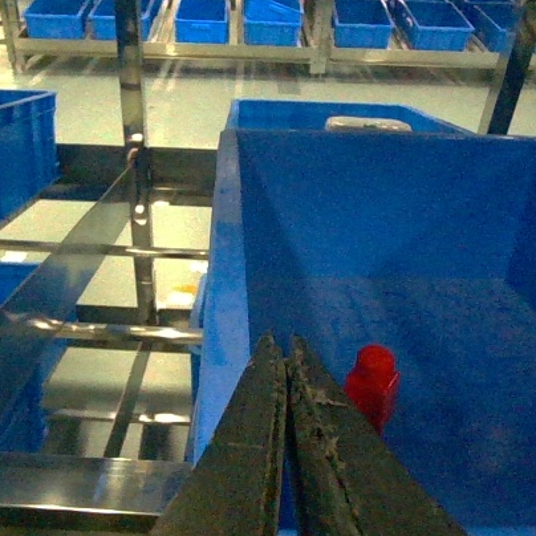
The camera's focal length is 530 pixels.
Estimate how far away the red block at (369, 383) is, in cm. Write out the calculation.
True size ≈ 3.7 cm
Edge pixels: (349, 374), (395, 396)
Size in the image = √((395 − 349)² + (396 − 374)²) = 51 px
Distance from the camera = focal length × true size / size in the image = 530 × 3.7 / 51 = 38.5 cm
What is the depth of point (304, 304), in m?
0.551
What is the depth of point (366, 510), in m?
0.061
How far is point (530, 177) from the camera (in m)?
0.562
